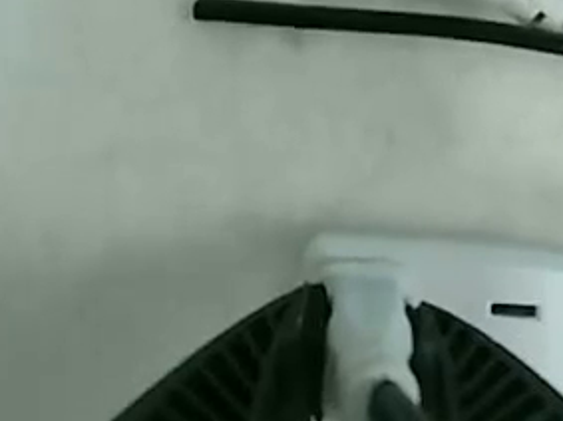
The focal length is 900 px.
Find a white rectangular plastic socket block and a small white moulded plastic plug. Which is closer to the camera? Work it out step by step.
White rectangular plastic socket block: pixel (520, 306), depth ≈ 15.8 cm
Small white moulded plastic plug: pixel (363, 372), depth ≈ 11.9 cm
Compare the depths: 11.9 < 15.8
Answer: small white moulded plastic plug
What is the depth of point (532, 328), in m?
0.157
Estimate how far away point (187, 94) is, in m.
0.159
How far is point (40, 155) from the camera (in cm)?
15.8
